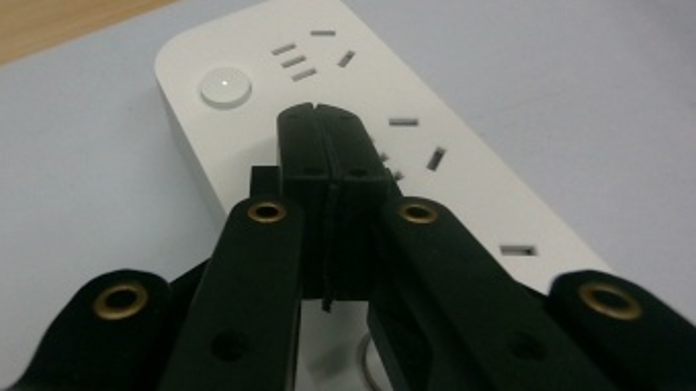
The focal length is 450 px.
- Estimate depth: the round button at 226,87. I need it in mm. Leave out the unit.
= 131
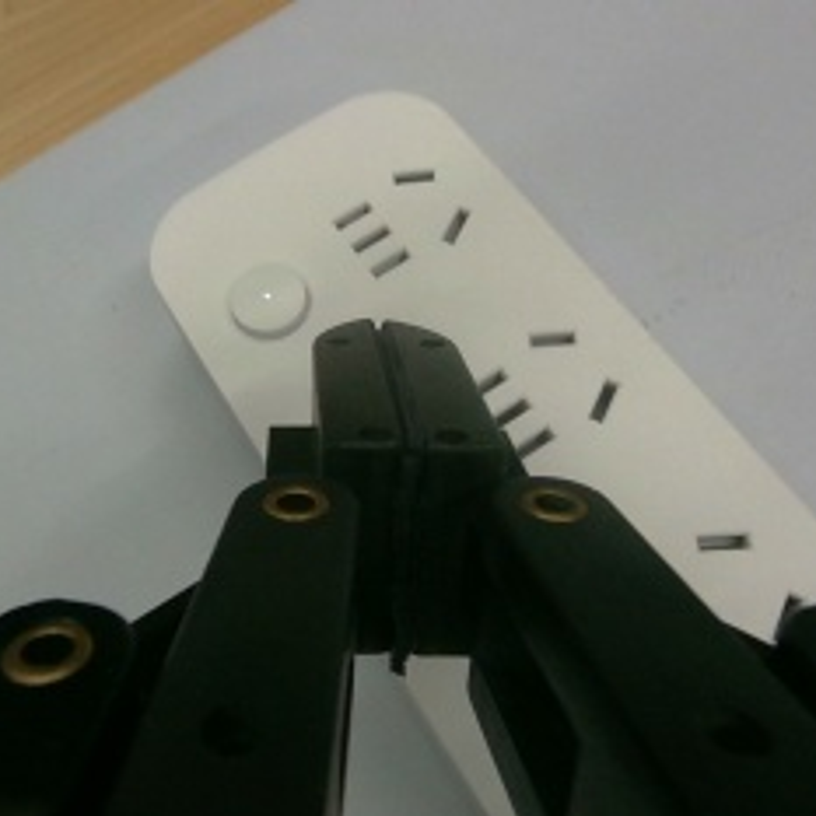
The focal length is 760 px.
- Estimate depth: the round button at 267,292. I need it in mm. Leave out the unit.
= 144
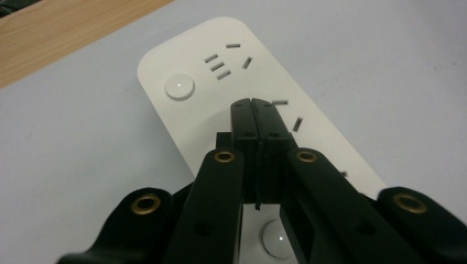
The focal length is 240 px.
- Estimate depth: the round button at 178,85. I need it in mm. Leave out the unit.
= 125
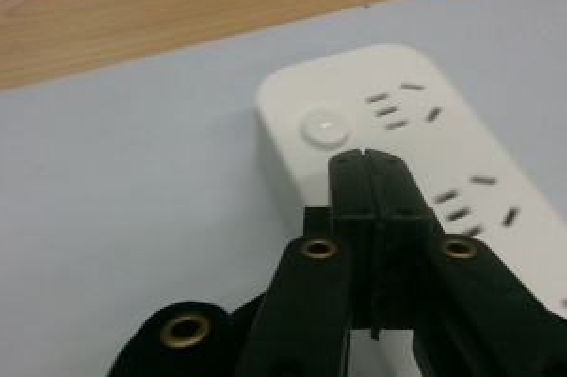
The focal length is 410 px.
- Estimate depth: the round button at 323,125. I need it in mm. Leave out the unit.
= 132
